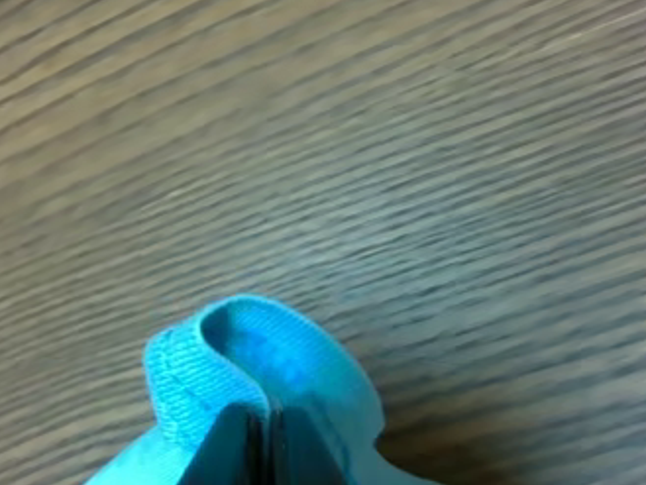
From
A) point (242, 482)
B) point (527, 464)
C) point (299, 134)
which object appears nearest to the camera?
point (242, 482)

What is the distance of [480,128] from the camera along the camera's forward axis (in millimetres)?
156

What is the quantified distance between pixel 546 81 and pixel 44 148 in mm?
133

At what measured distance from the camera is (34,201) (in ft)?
0.55

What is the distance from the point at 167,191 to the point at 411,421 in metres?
0.08

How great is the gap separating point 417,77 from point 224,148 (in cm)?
5.2

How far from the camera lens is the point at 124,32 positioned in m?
0.18

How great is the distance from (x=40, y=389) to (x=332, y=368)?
90mm

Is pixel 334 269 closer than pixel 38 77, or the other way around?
pixel 334 269

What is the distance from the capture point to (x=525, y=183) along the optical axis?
5.97 inches

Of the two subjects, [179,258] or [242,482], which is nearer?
[242,482]

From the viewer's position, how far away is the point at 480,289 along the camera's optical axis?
0.15 m

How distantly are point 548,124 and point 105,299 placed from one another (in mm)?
116

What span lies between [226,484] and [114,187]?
11.3 cm

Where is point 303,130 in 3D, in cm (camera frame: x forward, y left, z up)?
(16.2, 0.5, 2.9)

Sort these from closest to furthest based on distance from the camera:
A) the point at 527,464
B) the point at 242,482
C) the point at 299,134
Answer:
the point at 242,482 < the point at 527,464 < the point at 299,134

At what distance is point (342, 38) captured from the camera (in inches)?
6.55

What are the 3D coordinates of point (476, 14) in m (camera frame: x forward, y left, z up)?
(0.163, -0.039, 0.058)

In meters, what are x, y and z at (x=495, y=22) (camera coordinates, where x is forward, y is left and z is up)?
(0.162, -0.043, 0.055)

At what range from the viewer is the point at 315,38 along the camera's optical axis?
0.549 feet

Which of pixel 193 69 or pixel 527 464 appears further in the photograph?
pixel 193 69

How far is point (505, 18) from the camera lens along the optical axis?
0.530 ft

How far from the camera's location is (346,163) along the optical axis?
0.16 metres
